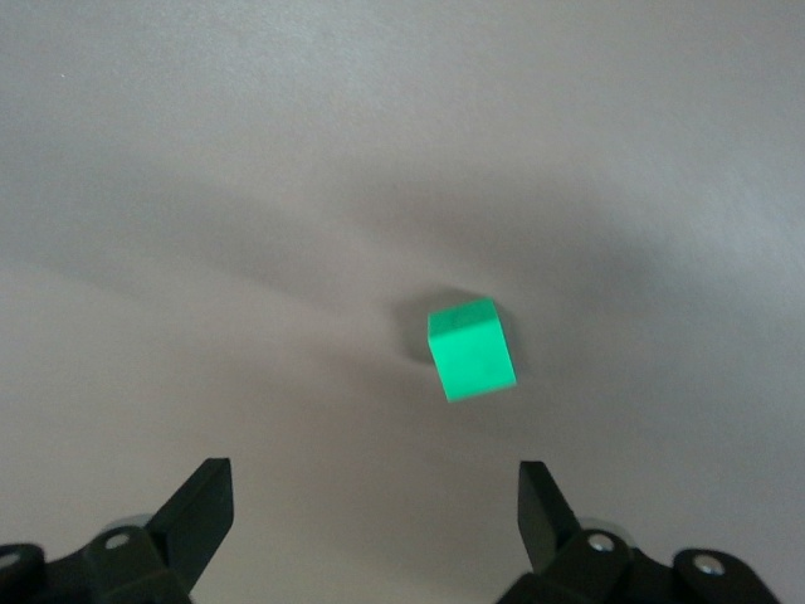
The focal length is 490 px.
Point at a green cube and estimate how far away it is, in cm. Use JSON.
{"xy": [466, 334], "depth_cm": 22.0}
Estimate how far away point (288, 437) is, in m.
0.279
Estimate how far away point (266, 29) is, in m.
0.211
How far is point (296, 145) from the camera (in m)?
0.229
